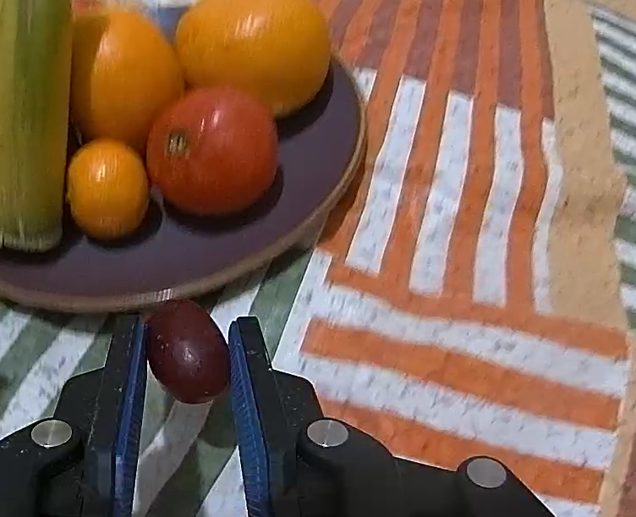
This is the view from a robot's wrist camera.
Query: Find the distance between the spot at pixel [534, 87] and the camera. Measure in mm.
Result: Roughly 237 mm.
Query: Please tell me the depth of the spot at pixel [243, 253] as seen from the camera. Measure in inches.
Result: Roughly 6.5 in.
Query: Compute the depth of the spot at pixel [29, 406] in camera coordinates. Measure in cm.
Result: Roughly 14.4 cm.
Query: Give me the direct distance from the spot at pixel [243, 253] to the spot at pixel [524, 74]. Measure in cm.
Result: Roughly 17.6 cm.
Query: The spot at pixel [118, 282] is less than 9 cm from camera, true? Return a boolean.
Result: False
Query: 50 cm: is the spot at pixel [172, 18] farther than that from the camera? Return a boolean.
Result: False
